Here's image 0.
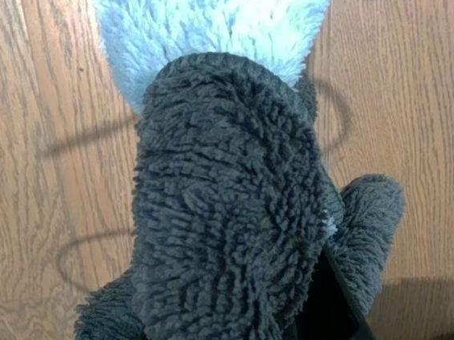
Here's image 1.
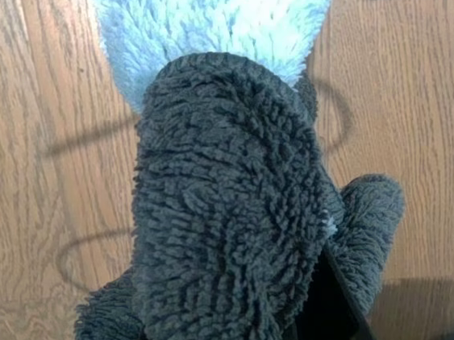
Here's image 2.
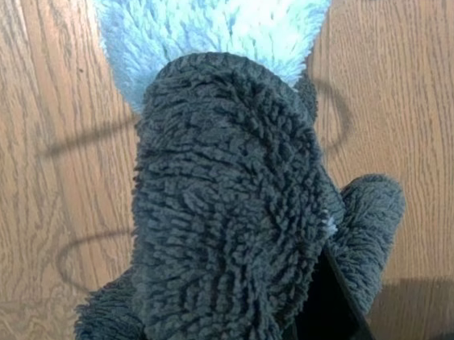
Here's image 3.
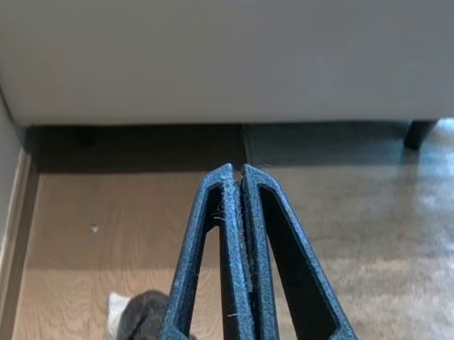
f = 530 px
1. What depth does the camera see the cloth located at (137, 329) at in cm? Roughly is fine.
approx. 74 cm
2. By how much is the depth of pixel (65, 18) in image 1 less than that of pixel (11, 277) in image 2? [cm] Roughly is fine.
8 cm
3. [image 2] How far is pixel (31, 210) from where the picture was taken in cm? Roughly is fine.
approx. 50 cm
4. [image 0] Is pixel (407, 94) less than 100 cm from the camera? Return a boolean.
true
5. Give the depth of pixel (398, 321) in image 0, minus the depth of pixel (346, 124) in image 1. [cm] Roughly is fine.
8 cm
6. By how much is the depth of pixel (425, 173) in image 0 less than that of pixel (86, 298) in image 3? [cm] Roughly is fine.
31 cm
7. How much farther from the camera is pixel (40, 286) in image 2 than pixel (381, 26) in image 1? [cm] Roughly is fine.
7 cm
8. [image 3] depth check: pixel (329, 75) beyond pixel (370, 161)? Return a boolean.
false
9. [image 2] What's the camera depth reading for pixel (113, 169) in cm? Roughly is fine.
approx. 49 cm
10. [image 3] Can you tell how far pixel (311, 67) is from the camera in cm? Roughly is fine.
approx. 82 cm
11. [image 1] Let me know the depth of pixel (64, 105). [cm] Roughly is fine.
approx. 47 cm
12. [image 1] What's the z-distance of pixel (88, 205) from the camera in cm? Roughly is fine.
approx. 50 cm
